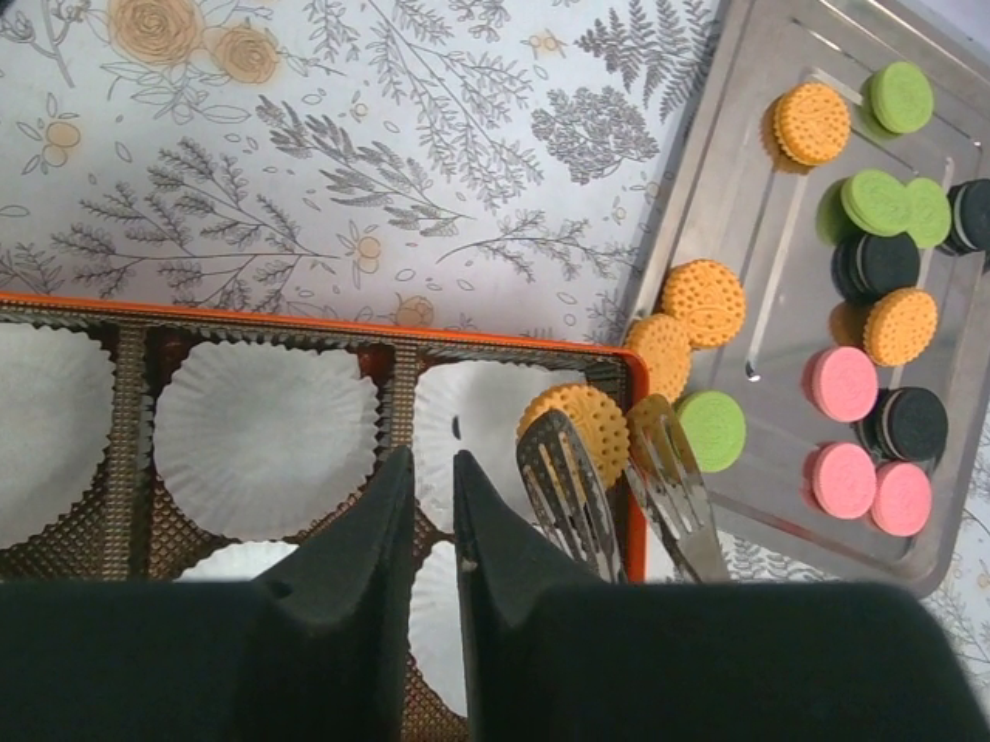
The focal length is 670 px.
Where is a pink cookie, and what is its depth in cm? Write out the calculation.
Position in the image: (845, 470)
Endpoints: (844, 442), (844, 518)
Apparent span = 518 − 442 = 76 px
Physical span ≈ 4.4 cm
Distance from the camera = focal length × physical span ÷ apparent span = 670 × 4.4 ÷ 76 = 38.8 cm
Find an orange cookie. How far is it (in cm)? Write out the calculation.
Position in the image: (904, 316)
Endpoints: (870, 356), (930, 296)
Apparent span = √((930 − 870)² + (356 − 296)²) = 85 px
Physical span ≈ 5.1 cm
Distance from the camera = focal length × physical span ÷ apparent span = 670 × 5.1 ÷ 85 = 40.2 cm
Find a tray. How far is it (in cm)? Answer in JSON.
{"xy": [754, 215], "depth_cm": 38.6}
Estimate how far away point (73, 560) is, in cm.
25.8
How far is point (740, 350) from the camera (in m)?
0.379
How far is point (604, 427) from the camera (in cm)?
26.9
